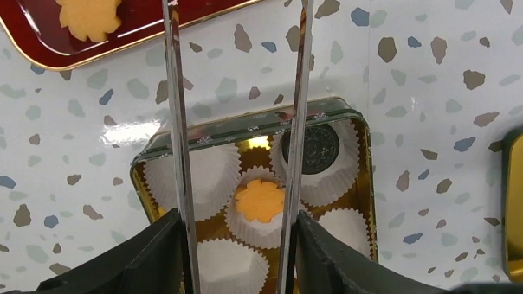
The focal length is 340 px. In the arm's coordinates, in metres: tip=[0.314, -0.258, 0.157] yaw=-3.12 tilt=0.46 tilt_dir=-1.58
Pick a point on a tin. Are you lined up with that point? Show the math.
Tin: at (235, 124)
Going straight down, the gripper lands at: (242, 146)
Offset right in the picture ~ -0.005 m
Offset up in the picture ~ 0.007 m
Picture right, in the arm's axes = (cos(yaw), sin(yaw)) = (cos(-3.12), sin(-3.12)) = (-1.000, -0.022)
Picture up, in the arm's axes = (-sin(yaw), cos(yaw)) = (0.022, -1.000)
Move = offset right * picture right + offset up * picture up = -0.005 * (-1.000, -0.022) + 0.007 * (0.022, -1.000) = (0.005, -0.007) m
Goal = tip + move = (0.314, -0.258) + (0.005, -0.007) = (0.319, -0.265) m
Length of the move = sqrt(0.005**2 + (-0.007)**2) = 0.009 m
Lined up (within 0.02 m)? 0.009 < 0.02, so yes
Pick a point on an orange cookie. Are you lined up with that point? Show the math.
Orange cookie: at (260, 200)
Going straight down, the gripper lands at: (242, 146)
Offset right in the picture ~ 0.015 m
Offset up in the picture ~ -0.060 m
Picture right, in the arm's axes = (cos(yaw), sin(yaw)) = (cos(-3.12), sin(-3.12)) = (-1.000, -0.022)
Picture up, in the arm's axes = (-sin(yaw), cos(yaw)) = (0.022, -1.000)
Move = offset right * picture right + offset up * picture up = 0.015 * (-1.000, -0.022) + (-0.060) * (0.022, -1.000) = (-0.016, 0.060) m
Goal = tip + move = (0.314, -0.258) + (-0.016, 0.060) = (0.298, -0.198) m
Length of the move = sqrt((-0.016)**2 + 0.060**2) = 0.062 m
Lined up (within 0.02 m)? 0.062 >= 0.02, so no
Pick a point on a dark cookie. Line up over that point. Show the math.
Dark cookie: at (313, 148)
Going straight down, the gripper lands at: (242, 146)
Offset right in the picture ~ 0.056 m
Offset up in the picture ~ -0.014 m
Picture right, in the arm's axes = (cos(yaw), sin(yaw)) = (cos(-3.12), sin(-3.12)) = (-1.000, -0.022)
Picture up, in the arm's axes = (-sin(yaw), cos(yaw)) = (0.022, -1.000)
Move = offset right * picture right + offset up * picture up = 0.056 * (-1.000, -0.022) + (-0.014) * (0.022, -1.000) = (-0.056, 0.013) m
Goal = tip + move = (0.314, -0.258) + (-0.056, 0.013) = (0.258, -0.245) m
Length of the move = sqrt((-0.056)**2 + 0.013**2) = 0.057 m
Lined up to begin with (within 0.02 m)? 0.057 >= 0.02, so no
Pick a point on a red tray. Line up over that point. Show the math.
Red tray: at (27, 1)
Going straight down, the gripper lands at: (242, 146)
Offset right in the picture ~ -0.151 m
Offset up in the picture ~ 0.092 m
Picture right, in the arm's axes = (cos(yaw), sin(yaw)) = (cos(-3.12), sin(-3.12)) = (-1.000, -0.022)
Picture up, in the arm's axes = (-sin(yaw), cos(yaw)) = (0.022, -1.000)
Move = offset right * picture right + offset up * picture up = -0.151 * (-1.000, -0.022) + 0.092 * (0.022, -1.000) = (0.153, -0.089) m
Goal = tip + move = (0.314, -0.258) + (0.153, -0.089) = (0.467, -0.347) m
Length of the move = sqrt(0.153**2 + (-0.089)**2) = 0.177 m
Lined up to begin with (within 0.02 m)? 0.177 >= 0.02, so no
